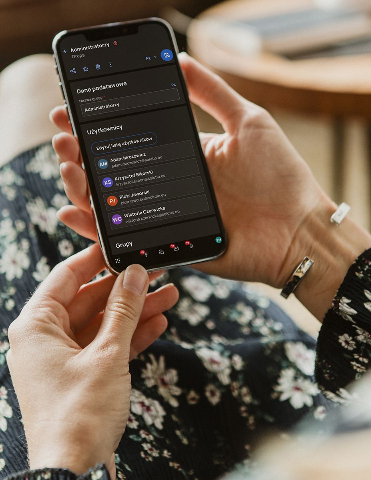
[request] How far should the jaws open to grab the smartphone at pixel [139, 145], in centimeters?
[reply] about 6.8cm
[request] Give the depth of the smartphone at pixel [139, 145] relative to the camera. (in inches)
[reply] about 14.6in
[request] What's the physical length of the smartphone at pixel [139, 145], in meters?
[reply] about 0.143m
